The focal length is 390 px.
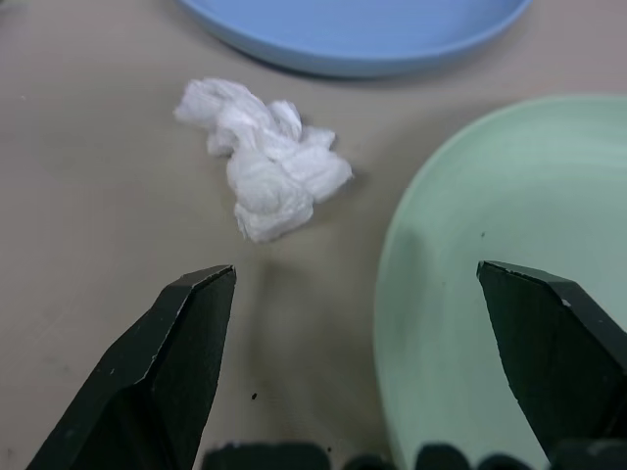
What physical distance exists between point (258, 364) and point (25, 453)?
6.3cm

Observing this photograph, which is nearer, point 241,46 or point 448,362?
point 448,362

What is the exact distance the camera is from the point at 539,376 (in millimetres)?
76

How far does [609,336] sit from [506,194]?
0.088 metres

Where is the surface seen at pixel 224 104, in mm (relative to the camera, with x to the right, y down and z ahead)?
(-27, -42, 124)

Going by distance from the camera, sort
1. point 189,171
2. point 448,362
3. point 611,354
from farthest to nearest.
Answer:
point 189,171
point 448,362
point 611,354

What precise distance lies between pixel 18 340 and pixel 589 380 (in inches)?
5.46

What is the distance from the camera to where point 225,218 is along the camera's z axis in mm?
135

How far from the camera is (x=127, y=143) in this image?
0.475 feet

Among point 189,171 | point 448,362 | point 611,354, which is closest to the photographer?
point 611,354

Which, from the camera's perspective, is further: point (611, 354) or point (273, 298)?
point (273, 298)

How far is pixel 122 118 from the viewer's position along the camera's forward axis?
14.9 centimetres

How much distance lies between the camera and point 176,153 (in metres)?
0.145

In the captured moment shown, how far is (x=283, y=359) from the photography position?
11.5 centimetres

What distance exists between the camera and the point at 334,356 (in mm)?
116

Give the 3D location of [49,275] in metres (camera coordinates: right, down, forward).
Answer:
(-0.081, 0.013, 0.120)

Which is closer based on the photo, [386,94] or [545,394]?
[545,394]

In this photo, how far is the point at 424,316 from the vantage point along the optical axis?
0.387 ft

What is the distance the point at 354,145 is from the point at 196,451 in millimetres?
116

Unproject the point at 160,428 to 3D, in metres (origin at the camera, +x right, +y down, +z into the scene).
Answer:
(-0.024, 0.031, 0.062)

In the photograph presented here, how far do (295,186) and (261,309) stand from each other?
1.57 inches

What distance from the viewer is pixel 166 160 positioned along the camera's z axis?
14.3cm
